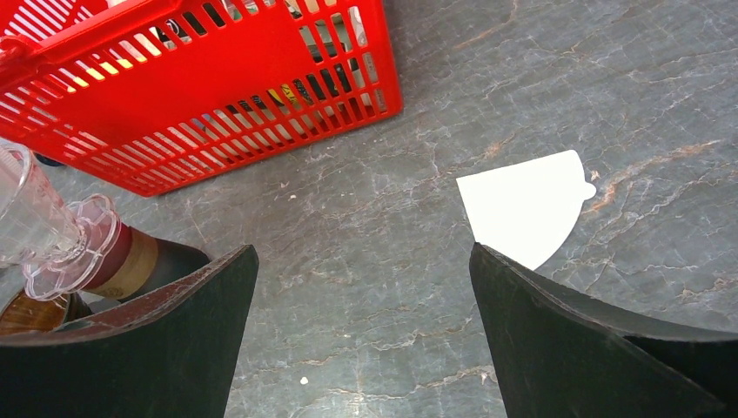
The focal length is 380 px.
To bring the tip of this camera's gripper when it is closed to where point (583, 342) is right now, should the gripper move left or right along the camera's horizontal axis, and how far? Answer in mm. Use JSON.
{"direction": "right", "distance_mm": 44}

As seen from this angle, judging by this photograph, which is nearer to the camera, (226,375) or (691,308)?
(226,375)

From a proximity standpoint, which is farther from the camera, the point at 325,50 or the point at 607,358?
the point at 325,50

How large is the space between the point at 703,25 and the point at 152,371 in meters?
0.536

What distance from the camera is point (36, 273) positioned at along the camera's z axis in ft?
1.014

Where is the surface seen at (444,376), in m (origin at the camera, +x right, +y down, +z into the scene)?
(0.063, 0.136, 0.305)

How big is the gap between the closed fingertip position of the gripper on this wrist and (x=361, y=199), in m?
0.265

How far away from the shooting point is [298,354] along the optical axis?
1.159 ft

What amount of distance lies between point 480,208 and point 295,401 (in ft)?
0.811

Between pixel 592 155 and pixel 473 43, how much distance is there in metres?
0.210

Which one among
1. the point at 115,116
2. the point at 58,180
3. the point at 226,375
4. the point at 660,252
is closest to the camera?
the point at 226,375

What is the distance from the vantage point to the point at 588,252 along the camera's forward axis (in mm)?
313

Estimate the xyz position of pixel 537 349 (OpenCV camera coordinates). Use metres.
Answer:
(0.042, 0.035, 0.092)

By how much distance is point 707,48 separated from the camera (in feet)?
1.195

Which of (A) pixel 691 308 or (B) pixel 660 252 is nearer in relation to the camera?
(A) pixel 691 308

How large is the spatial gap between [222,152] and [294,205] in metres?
0.116

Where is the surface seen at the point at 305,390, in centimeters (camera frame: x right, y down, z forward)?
(-5.6, 16.3, 33.6)

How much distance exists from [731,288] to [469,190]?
20.8 cm

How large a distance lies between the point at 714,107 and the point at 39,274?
1.987ft

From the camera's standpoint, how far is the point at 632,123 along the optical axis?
35.4 cm

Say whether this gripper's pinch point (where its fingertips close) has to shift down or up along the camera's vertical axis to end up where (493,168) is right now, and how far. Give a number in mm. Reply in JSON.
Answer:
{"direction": "up", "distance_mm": 59}

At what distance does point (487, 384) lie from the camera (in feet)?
0.960

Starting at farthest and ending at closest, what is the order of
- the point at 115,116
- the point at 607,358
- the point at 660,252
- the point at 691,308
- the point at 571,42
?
the point at 571,42, the point at 115,116, the point at 660,252, the point at 691,308, the point at 607,358

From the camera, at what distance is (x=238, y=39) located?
31.9cm

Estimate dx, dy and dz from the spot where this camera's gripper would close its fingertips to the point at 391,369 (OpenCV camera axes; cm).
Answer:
(2.2, 12.0, 17.1)

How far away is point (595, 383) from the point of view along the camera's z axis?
69 millimetres

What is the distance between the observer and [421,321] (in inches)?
13.03
